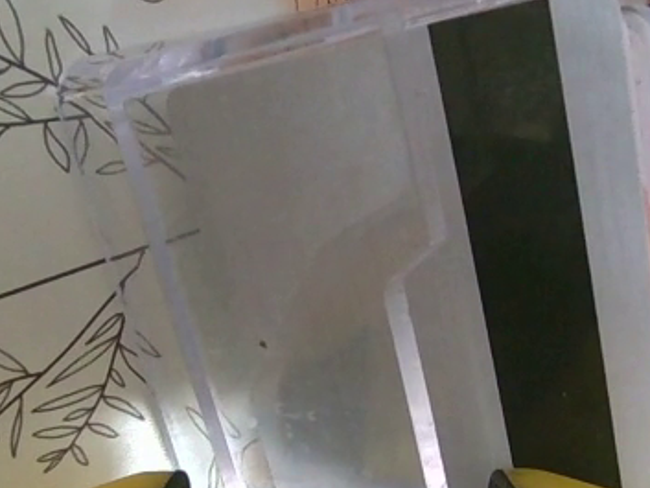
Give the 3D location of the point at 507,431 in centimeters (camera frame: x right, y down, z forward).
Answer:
(2.2, 2.3, 8.7)

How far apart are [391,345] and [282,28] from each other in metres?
0.05

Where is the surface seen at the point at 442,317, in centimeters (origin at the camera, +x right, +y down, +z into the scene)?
(1.4, 0.9, 8.3)

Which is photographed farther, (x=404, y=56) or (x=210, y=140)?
(x=210, y=140)

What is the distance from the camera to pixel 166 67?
3.93 inches

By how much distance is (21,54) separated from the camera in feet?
0.29

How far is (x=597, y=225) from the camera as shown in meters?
0.08

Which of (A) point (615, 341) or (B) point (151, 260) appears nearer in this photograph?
(A) point (615, 341)

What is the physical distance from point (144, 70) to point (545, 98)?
5.4 centimetres

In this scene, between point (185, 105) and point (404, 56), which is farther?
point (185, 105)

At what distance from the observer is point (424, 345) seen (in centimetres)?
8.5

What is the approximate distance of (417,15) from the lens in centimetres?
12.5

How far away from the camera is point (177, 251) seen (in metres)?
0.10

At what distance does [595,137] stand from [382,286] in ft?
0.09

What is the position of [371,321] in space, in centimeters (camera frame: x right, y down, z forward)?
(0.6, 0.9, 8.6)

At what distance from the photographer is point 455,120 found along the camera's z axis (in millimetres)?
77

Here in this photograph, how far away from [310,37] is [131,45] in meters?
0.03

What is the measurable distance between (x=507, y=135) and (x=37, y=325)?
63 mm

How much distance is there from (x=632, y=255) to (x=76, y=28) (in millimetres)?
73

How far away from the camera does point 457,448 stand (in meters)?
0.09

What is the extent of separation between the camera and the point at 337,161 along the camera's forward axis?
0.08 meters
